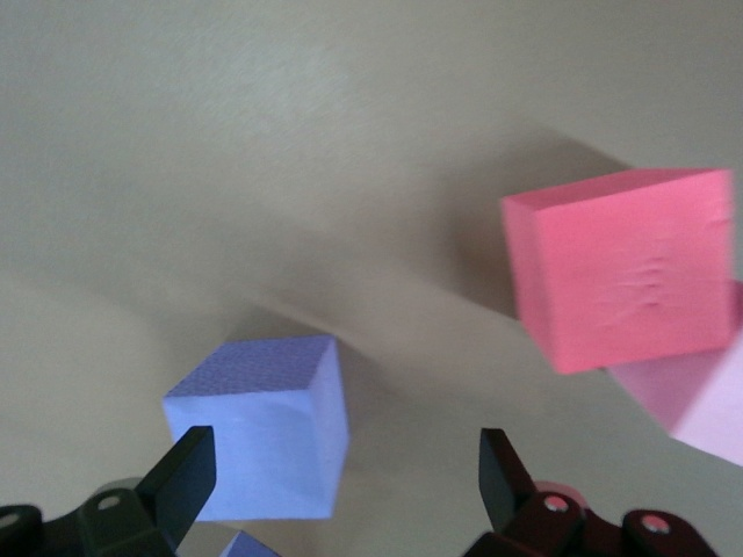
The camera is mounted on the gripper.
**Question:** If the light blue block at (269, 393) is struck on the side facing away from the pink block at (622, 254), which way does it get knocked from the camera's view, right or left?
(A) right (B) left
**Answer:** (A)

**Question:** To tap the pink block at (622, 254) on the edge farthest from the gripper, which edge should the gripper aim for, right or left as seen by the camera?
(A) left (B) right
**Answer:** (B)

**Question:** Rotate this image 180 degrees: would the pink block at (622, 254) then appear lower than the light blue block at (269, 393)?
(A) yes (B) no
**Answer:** (A)

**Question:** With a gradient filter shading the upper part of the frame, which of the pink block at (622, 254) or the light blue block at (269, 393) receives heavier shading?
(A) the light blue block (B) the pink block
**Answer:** (B)

